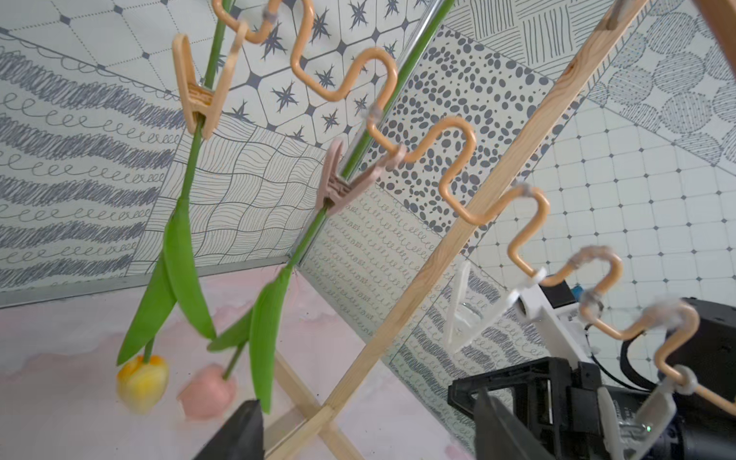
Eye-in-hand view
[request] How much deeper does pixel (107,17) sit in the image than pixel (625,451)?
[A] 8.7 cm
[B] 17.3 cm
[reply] [A] 8.7 cm
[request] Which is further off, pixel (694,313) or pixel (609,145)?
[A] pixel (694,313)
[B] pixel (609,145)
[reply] [B] pixel (609,145)
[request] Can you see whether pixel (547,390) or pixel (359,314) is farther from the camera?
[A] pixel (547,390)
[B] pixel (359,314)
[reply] [B] pixel (359,314)
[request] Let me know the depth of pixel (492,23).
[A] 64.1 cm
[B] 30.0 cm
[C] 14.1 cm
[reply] [A] 64.1 cm
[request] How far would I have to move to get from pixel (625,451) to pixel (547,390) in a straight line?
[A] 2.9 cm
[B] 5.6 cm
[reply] [B] 5.6 cm
